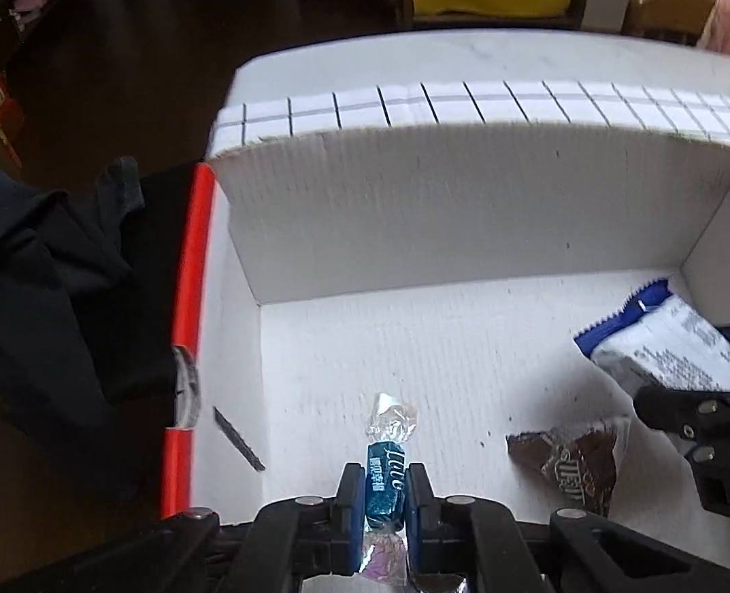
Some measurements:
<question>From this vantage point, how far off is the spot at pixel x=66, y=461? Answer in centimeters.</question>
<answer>61.5</answer>
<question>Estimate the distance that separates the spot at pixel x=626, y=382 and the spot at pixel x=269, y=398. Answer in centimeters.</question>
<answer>17.2</answer>
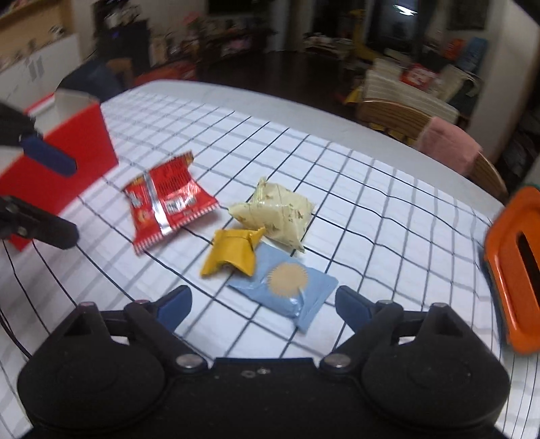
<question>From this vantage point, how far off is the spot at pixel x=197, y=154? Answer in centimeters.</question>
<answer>34.5</answer>
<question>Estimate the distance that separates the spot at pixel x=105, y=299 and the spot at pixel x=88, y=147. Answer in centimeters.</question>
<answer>20.3</answer>
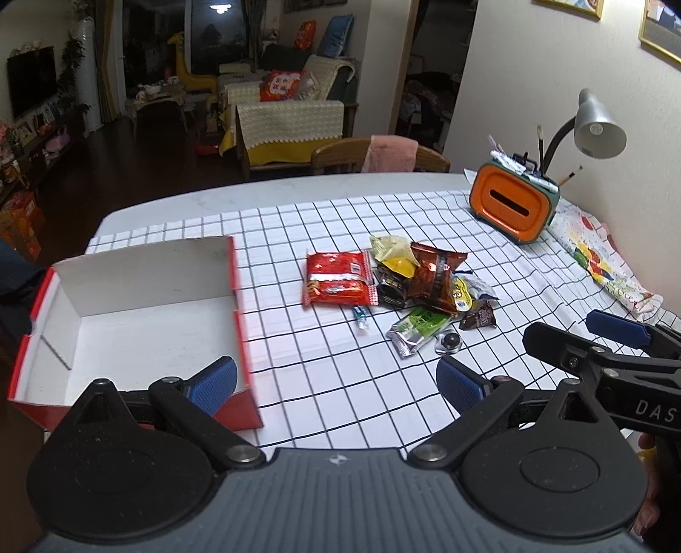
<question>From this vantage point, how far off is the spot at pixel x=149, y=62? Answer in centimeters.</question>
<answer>308.6</answer>
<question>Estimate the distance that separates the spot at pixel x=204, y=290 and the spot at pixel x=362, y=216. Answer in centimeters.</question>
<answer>34.9</answer>
